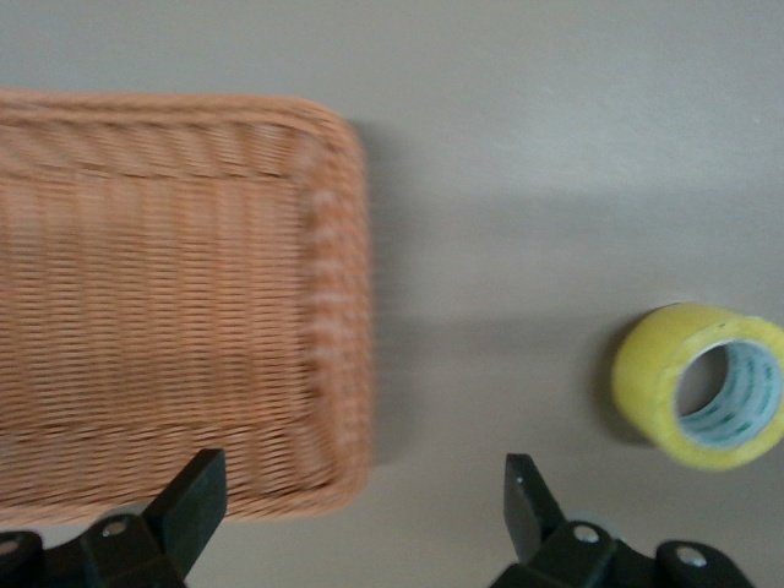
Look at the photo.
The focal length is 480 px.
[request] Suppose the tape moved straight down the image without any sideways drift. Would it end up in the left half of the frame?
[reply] No.
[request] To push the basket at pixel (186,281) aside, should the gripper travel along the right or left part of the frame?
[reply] Left.
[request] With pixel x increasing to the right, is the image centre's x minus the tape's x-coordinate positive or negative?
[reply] Negative.
